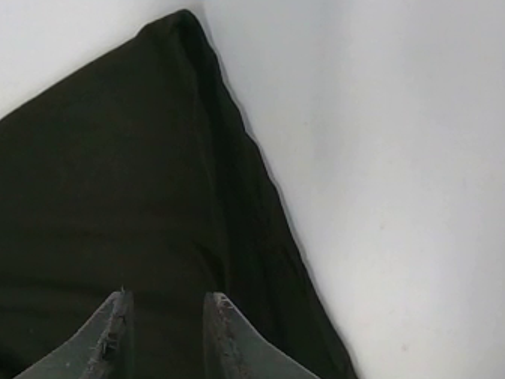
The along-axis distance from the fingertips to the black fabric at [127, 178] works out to 145 mm.
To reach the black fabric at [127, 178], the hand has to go left.
